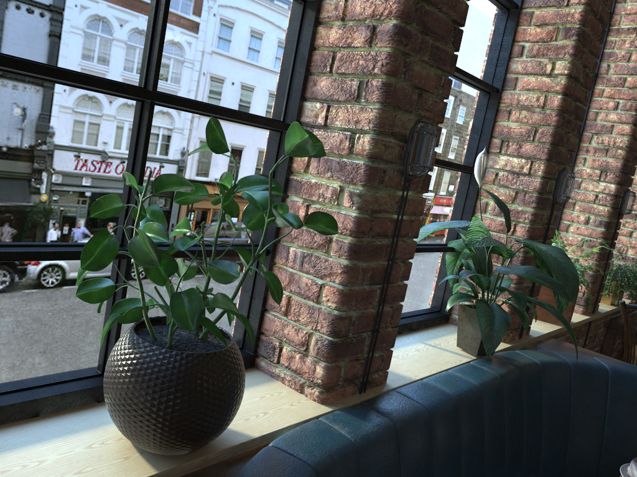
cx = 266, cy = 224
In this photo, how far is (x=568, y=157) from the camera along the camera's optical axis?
7.62ft

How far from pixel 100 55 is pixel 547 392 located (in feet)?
6.48

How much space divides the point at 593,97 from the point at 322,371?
271 centimetres

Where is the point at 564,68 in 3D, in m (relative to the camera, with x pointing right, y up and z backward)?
(1.16, 0.61, -2.13)

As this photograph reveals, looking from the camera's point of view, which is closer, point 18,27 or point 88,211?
point 18,27

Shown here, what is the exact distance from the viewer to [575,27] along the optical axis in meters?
2.12

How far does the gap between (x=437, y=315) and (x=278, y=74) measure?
1.41 m

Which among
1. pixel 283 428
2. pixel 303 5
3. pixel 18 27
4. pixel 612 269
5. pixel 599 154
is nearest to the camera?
pixel 18 27

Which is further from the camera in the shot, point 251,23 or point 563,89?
point 563,89

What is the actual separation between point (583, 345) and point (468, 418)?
210 cm

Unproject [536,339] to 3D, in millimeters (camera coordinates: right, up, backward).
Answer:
(1220, -520, -2474)

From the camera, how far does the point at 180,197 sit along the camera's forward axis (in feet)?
3.89

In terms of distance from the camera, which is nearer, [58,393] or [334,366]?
[58,393]

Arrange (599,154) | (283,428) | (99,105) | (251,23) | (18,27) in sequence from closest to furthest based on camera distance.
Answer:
1. (18,27)
2. (99,105)
3. (283,428)
4. (251,23)
5. (599,154)

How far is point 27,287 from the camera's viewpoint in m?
1.08

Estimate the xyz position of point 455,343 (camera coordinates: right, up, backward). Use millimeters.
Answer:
(735, -465, -2132)

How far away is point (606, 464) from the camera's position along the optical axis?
7.02ft

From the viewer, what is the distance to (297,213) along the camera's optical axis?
146cm

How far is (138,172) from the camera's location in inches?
46.2

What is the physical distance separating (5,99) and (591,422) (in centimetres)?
231

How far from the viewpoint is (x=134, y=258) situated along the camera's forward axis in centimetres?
89

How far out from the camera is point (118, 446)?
1.06 meters

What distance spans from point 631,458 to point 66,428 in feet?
7.07
